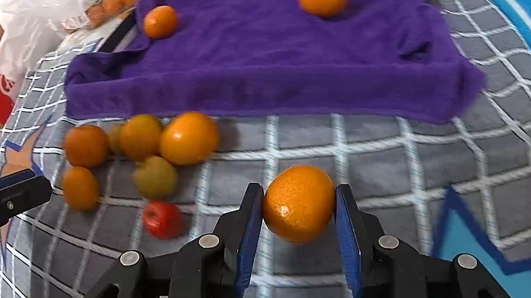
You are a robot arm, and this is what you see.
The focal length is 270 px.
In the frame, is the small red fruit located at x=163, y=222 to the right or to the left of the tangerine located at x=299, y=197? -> left
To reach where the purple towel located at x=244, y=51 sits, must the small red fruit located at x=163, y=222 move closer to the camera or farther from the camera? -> farther
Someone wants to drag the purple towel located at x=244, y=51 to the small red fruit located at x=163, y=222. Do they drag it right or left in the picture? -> left
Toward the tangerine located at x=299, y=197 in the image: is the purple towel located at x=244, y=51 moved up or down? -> down
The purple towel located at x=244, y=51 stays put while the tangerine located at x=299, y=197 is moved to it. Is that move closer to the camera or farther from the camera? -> farther
